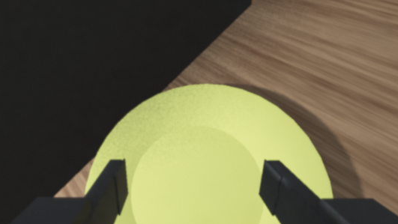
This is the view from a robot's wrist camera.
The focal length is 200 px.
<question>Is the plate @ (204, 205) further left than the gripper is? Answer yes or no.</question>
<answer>No.</answer>
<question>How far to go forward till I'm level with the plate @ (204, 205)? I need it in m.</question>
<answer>Looks like 0.080 m.</answer>
